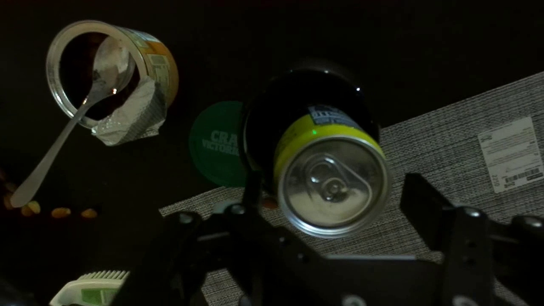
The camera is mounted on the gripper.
i need the depth for the mug located at (272, 106) -> about 19.8 centimetres
How far does the camera sit from the surface at (201, 283)? -> about 11.5 centimetres
Estimate the camera's range to the green lid located at (216, 145). -> about 31.9 centimetres
Find the depth of the surface at (341, 289). -> about 7.2 centimetres
Less than 4.9 centimetres from the camera: is that where the surface at (118, 293) is? Return a boolean. -> false
